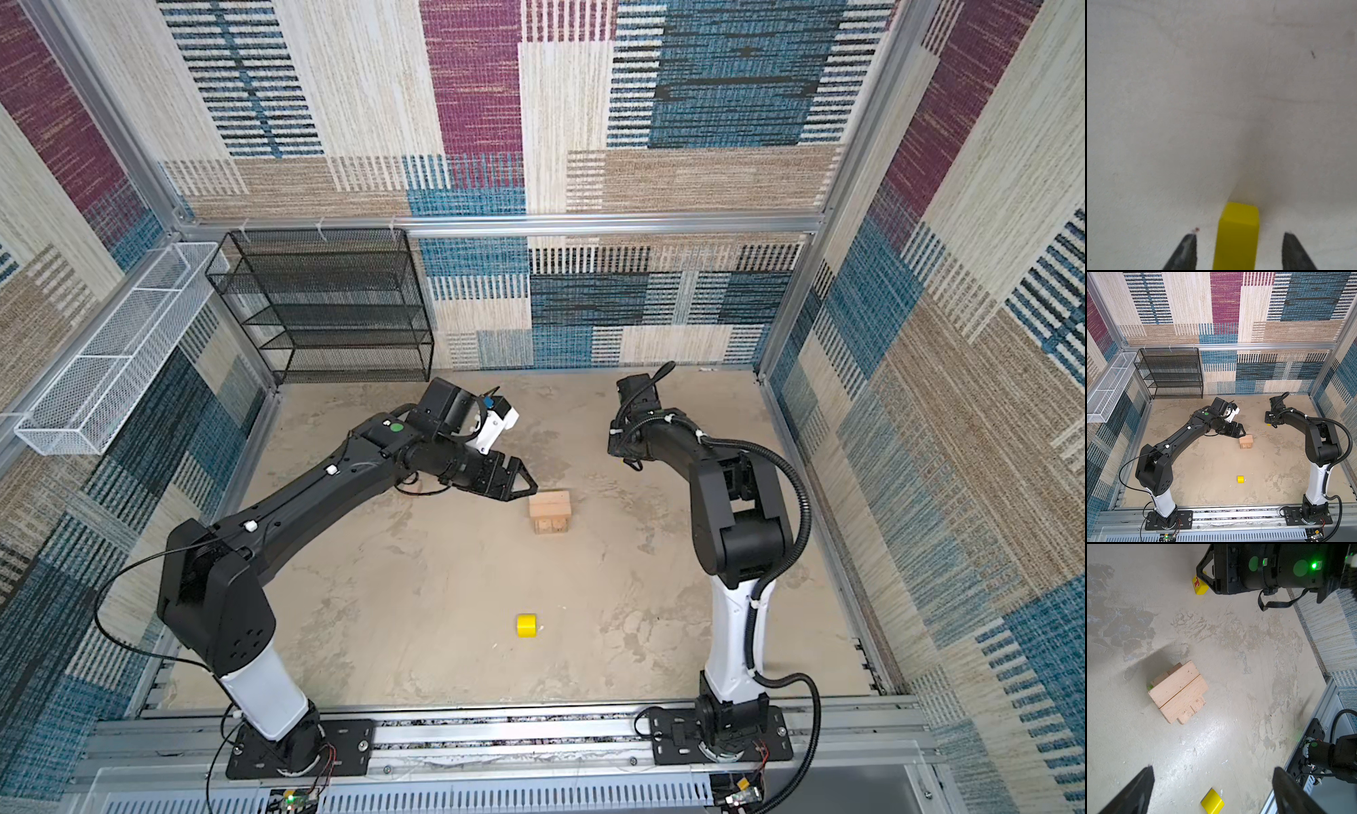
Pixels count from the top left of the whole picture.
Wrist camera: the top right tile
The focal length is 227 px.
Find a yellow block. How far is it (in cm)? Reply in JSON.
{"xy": [1235, 251], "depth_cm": 10.3}
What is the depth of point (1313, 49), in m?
0.138
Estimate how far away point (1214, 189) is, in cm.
13.5
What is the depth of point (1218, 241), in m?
0.103
